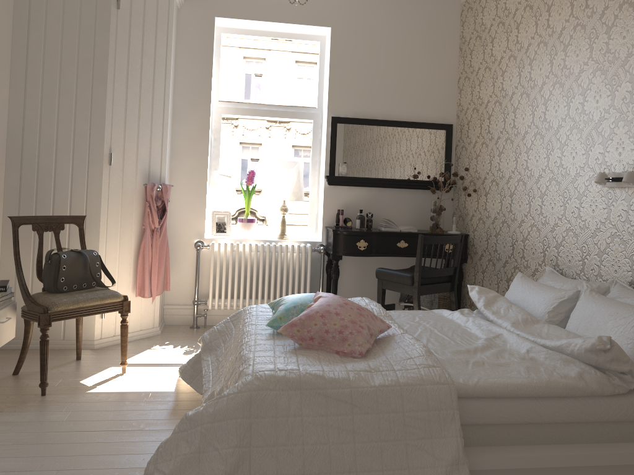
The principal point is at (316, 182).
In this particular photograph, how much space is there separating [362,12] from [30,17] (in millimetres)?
2499

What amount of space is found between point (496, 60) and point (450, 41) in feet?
2.54

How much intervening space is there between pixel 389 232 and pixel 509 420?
2375mm

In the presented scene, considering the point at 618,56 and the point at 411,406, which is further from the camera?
the point at 618,56

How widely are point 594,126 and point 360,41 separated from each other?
7.26 ft

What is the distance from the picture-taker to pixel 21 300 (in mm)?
3562

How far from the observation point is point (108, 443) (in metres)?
2.32

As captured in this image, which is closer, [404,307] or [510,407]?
[510,407]

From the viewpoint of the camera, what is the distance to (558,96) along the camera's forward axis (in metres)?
3.22

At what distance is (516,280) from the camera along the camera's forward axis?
9.94 ft

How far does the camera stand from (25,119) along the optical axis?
11.7 ft

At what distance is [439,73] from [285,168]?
5.14 feet

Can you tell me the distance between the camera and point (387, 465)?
1.68m

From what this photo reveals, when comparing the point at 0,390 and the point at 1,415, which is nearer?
the point at 1,415

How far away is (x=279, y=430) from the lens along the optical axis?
1.69 meters

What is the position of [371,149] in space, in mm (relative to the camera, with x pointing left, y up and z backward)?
(-460, 279, -4582)

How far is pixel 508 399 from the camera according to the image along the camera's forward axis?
1881mm

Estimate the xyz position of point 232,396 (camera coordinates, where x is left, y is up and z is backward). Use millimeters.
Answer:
(266, -675, -1720)

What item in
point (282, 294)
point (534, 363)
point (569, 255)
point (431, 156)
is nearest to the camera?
point (534, 363)

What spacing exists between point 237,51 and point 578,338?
11.7 ft

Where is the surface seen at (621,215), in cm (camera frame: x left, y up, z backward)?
(-147, -16, -264)

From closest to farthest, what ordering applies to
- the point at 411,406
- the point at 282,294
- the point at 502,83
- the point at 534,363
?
the point at 411,406 < the point at 534,363 < the point at 502,83 < the point at 282,294

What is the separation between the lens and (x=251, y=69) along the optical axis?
186 inches
